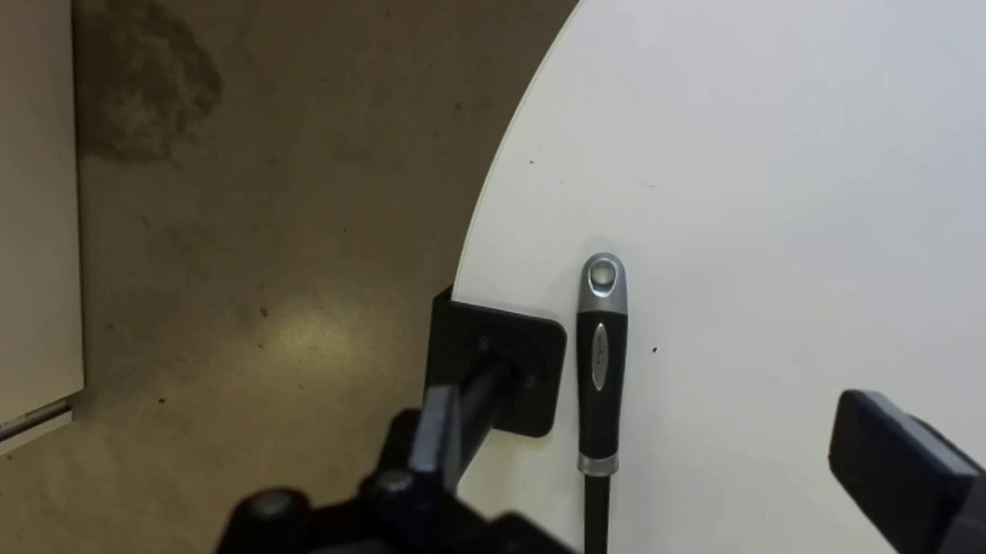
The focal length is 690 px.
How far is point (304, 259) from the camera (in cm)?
125.3
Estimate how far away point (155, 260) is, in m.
1.31
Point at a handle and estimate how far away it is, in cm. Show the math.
Pixel: (603, 277)
Opposite edges: (595, 476), (605, 253)
Apparent size = √((605 − 595)² + (476 − 253)²) = 223 px
Actual size ≈ 13.0 cm
Depth = focal length × actual size ÷ apparent size = 690 × 13.0 ÷ 223 = 40.2 cm
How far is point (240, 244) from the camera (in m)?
1.27
